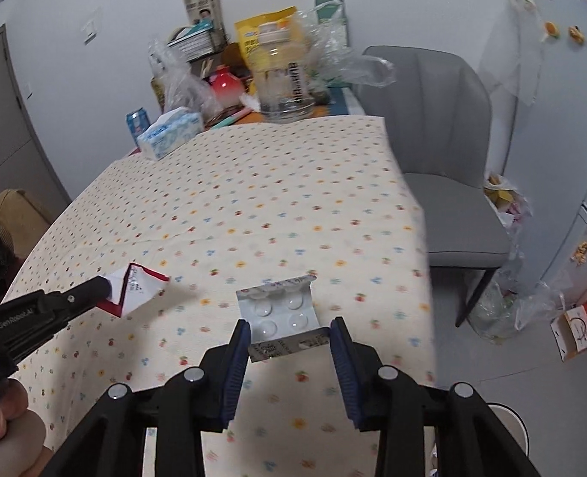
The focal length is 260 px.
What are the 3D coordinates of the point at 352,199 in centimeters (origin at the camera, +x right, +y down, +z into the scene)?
(6.5, -4.3, 28.4)

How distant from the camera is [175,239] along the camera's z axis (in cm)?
28.0

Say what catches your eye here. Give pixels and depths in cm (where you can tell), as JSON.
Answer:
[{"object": "red jar", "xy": [226, 84], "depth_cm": 64.7}, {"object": "grey chair", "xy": [451, 169], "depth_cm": 80.0}, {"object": "bent silver pill blister pack", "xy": [284, 317], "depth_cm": 13.0}, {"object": "blue can", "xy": [137, 121], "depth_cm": 59.4}, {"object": "big clear bottle", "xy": [284, 88]}, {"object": "tissue box", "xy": [171, 133], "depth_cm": 49.6}]

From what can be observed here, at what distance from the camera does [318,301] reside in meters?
0.20

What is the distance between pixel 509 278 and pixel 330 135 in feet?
3.12

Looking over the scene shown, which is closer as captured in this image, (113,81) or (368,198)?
(368,198)

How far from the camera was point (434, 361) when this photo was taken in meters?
0.15

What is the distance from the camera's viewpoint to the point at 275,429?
0.424 ft

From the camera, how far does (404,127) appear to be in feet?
2.55

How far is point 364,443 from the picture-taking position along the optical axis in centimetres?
11.5

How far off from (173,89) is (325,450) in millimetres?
777

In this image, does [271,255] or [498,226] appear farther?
[498,226]

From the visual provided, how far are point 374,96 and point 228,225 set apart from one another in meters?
0.70

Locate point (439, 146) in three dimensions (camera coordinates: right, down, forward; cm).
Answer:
(51.0, -32.9, 78.0)

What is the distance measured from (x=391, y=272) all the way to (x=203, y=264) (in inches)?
6.80

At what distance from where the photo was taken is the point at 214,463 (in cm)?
11.3

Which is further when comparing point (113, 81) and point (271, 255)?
point (113, 81)

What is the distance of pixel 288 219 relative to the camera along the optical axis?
27.4 cm
